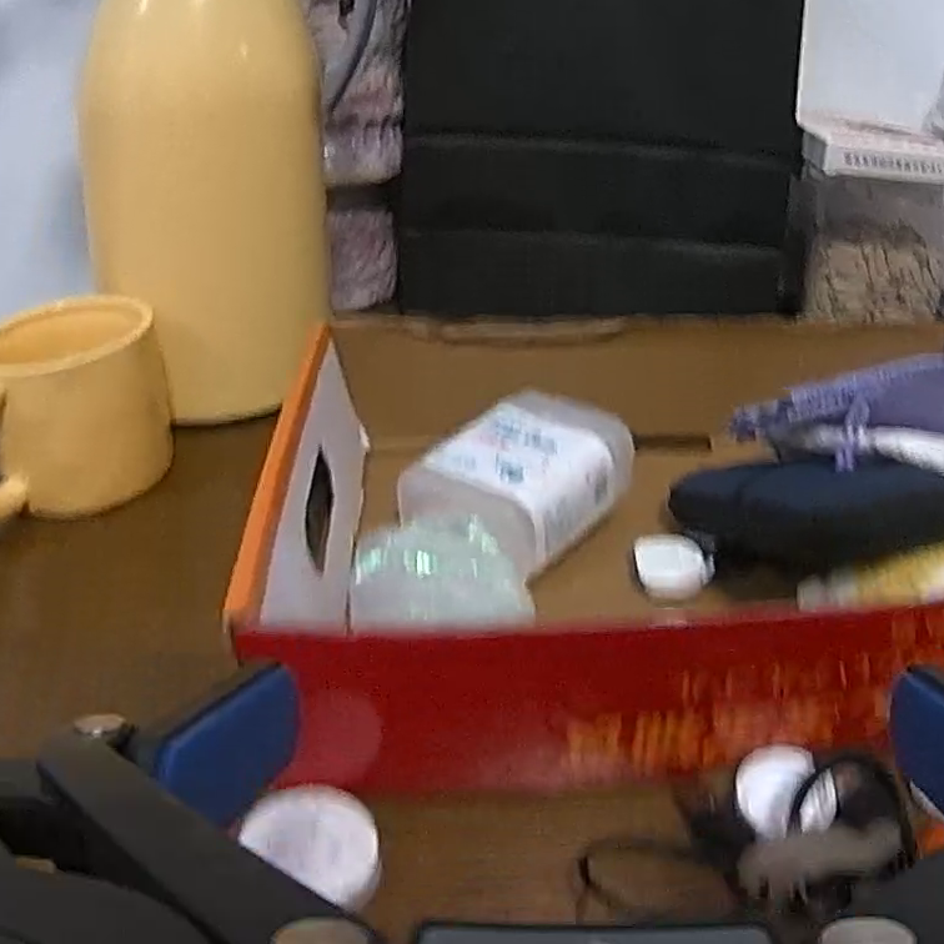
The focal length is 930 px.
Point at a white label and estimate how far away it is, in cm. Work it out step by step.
Pixel: (516, 455)
Opposite edges: (474, 422), (597, 518)
Size in the image = √((597 − 474)² + (518 − 422)²) = 156 px
True size ≈ 6.5 cm
Distance = focal length × true size ÷ size in the image = 930 × 6.5 ÷ 156 = 38.8 cm
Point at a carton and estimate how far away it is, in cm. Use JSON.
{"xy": [619, 686], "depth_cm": 24.5}
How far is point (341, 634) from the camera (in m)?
0.224
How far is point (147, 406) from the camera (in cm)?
40.2
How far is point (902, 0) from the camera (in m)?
0.625
